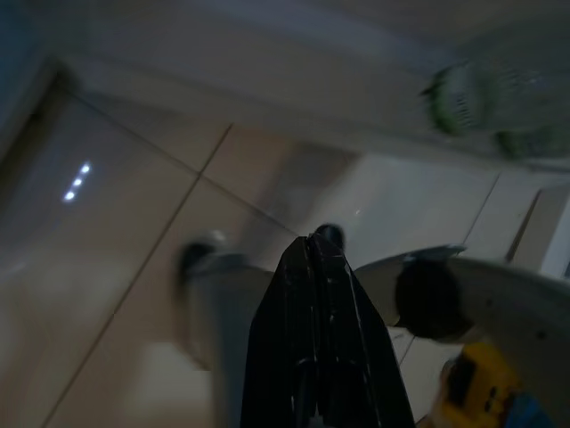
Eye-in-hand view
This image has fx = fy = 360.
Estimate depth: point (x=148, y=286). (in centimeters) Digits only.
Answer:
63.4
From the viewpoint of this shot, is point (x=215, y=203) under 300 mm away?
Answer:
No
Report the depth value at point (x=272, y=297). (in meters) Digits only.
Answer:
0.081
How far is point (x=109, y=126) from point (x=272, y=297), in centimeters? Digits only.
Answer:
62.3
